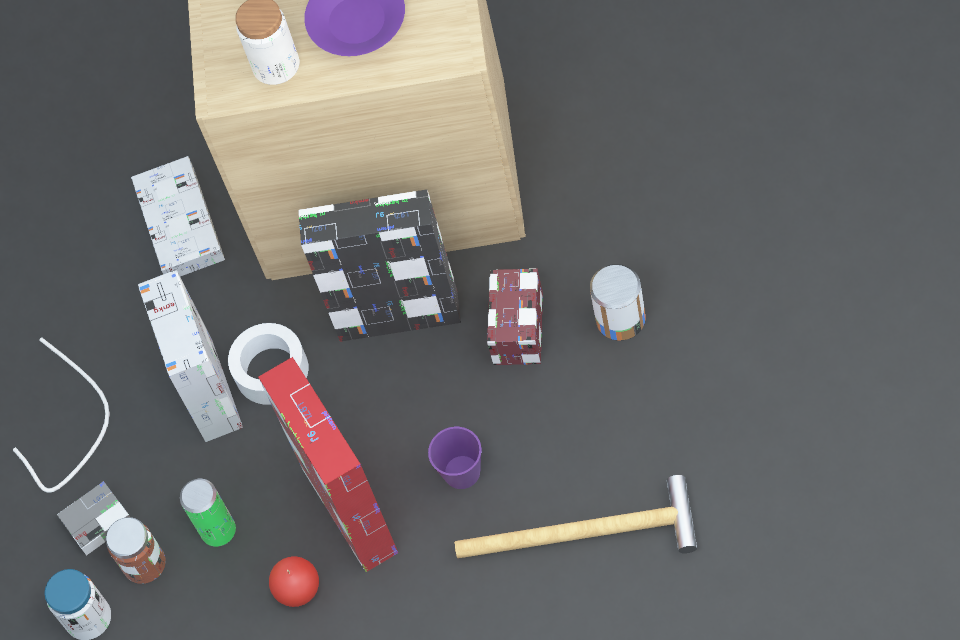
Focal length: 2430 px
the box at (x=515, y=317) further than 9 m from cam
Answer: no
Depth reading at the jar at (x=135, y=550)?
Answer: 3.4 m
Would you say the surface at (x=671, y=592) lies more than 1 m from where the camera is?
Answer: yes
I need to know if the surface at (x=465, y=511) is closer than 8 m to the camera.
Answer: yes
